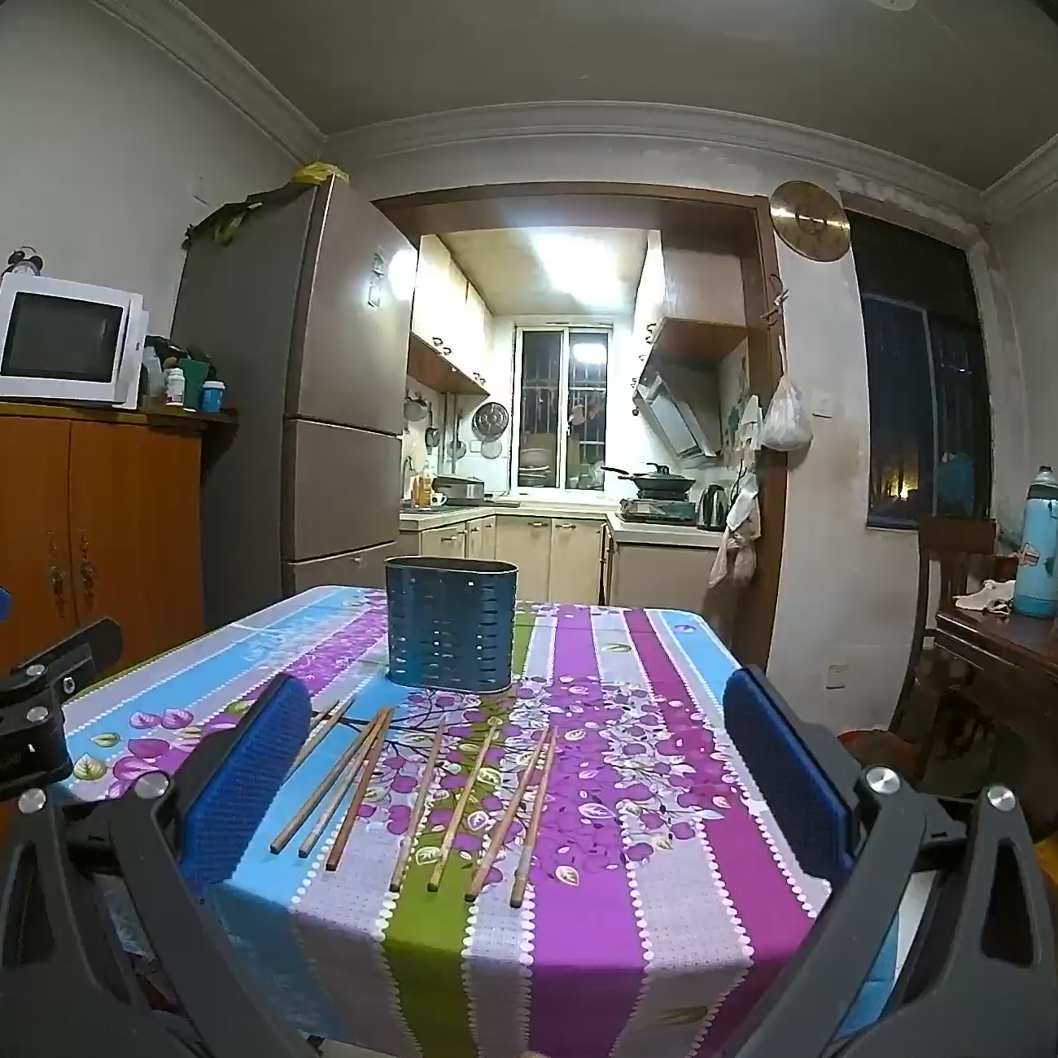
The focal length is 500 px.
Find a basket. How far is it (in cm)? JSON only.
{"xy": [449, 608], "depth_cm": 53.0}
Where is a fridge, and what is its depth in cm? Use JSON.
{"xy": [300, 306], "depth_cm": 105.8}
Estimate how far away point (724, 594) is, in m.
1.861
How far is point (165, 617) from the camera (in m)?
0.958
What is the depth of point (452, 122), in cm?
152.9
